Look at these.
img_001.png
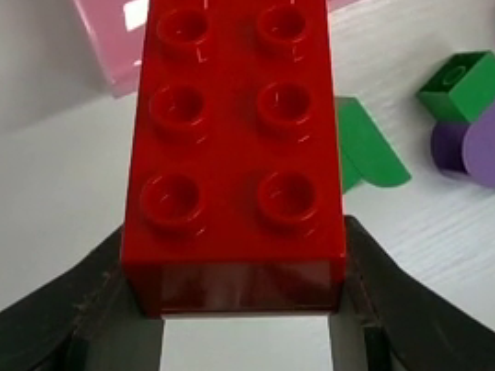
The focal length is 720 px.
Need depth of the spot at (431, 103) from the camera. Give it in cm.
35.0
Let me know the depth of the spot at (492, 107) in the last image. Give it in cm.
33.4
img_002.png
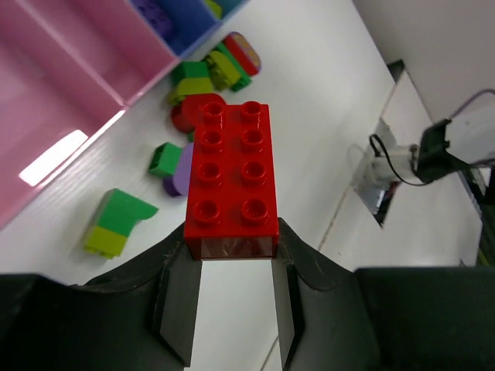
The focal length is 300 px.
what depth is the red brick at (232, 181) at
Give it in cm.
11.1
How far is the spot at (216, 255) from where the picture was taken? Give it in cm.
11.3
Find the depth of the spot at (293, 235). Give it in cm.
11.5
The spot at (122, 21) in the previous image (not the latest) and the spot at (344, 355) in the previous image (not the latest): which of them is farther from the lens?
spot at (122, 21) in the previous image (not the latest)
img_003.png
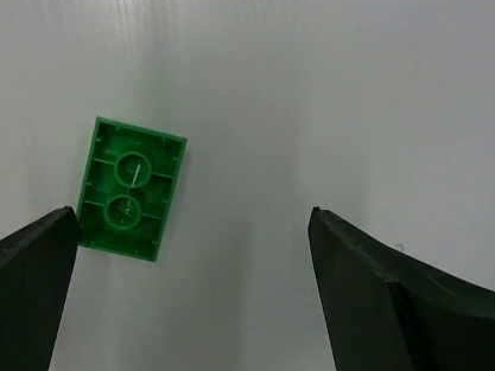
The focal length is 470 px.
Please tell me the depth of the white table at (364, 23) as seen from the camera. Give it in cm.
17.6
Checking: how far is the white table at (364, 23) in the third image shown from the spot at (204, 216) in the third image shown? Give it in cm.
9.7
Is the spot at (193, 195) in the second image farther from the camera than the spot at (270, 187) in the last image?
No.
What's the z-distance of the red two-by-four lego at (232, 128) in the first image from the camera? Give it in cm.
11.2
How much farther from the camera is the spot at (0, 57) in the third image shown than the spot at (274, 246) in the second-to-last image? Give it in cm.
5.2
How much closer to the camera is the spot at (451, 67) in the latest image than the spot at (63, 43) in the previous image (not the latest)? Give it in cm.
4.9
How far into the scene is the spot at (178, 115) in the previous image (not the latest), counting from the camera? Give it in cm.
34.5
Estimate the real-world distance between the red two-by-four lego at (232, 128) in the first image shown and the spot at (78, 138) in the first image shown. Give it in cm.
21.7
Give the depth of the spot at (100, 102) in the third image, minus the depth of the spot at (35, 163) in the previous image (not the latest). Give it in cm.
-10.0
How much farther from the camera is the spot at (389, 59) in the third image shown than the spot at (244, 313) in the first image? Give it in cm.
6.4
